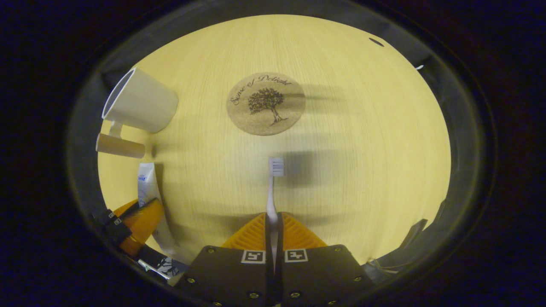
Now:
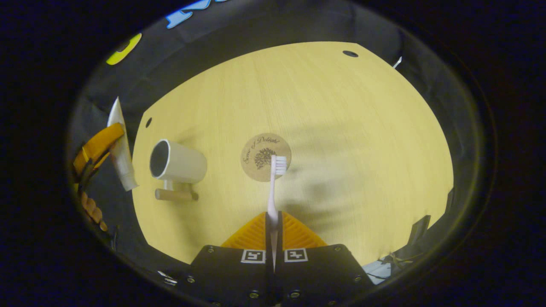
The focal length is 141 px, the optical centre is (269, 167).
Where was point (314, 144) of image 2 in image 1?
[337, 98]
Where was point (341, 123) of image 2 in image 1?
[369, 87]
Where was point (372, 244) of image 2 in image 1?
[376, 242]
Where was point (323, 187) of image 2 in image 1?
[343, 156]
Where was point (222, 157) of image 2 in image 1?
[202, 97]
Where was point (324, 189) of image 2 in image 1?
[343, 159]
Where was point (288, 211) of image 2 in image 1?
[286, 183]
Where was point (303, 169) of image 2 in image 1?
[318, 125]
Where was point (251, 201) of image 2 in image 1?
[231, 160]
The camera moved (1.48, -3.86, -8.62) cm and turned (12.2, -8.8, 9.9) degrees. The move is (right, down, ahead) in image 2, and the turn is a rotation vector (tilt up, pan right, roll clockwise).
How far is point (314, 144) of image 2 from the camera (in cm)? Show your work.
Same point in image 1: (337, 98)
Lens distortion: too large to triangulate
Depth by eye ~ 24.0 cm
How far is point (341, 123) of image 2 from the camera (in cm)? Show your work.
Same point in image 1: (369, 87)
Lens distortion: too large to triangulate
Depth by eye ~ 23.2 cm
